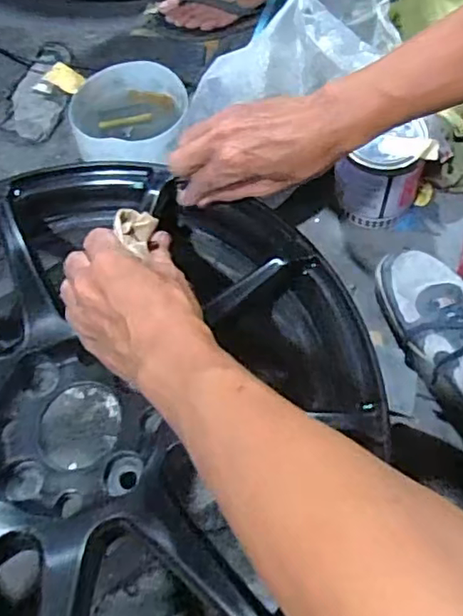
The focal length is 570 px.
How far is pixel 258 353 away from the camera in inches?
25.52

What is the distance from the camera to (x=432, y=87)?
1.202 feet

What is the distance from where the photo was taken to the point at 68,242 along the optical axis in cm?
54.7

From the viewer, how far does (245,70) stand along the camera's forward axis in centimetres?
64.7

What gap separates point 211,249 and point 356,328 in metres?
0.16

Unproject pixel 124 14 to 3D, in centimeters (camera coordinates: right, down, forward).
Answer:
(-18.3, -49.4, 88.9)

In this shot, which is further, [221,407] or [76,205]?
[76,205]

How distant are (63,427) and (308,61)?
481mm

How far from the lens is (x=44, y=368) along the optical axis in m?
0.48

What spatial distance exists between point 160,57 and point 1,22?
0.839ft

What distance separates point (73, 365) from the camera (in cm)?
47.1

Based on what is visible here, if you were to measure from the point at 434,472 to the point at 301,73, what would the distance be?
1.503ft

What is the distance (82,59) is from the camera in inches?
33.08

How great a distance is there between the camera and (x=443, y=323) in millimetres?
608

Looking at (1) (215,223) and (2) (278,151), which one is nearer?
(2) (278,151)

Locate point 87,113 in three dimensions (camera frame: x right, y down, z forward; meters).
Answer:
(-0.187, -0.256, 0.718)

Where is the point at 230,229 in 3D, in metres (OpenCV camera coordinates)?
(-0.001, -0.073, 0.506)

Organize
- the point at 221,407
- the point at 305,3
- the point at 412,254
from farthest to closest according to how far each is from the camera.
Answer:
the point at 412,254
the point at 305,3
the point at 221,407

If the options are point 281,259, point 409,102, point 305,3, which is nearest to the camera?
point 409,102

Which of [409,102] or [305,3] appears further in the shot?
[305,3]

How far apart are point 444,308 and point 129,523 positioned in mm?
387

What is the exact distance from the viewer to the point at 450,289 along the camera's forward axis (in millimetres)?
630

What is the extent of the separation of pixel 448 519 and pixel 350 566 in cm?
4.3
